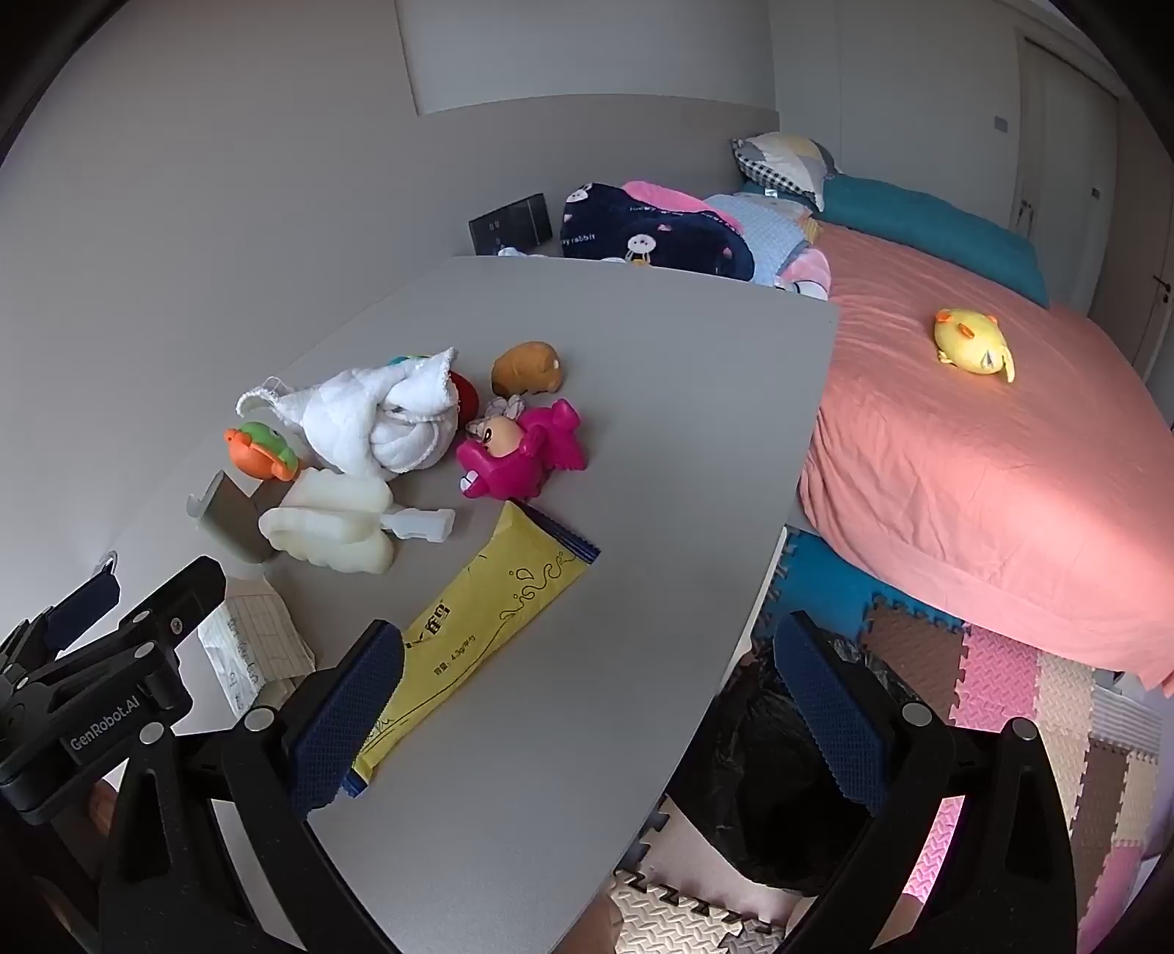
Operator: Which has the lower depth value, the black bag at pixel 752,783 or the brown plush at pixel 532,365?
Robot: the brown plush
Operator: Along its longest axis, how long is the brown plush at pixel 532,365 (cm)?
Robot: approx. 4.4 centimetres
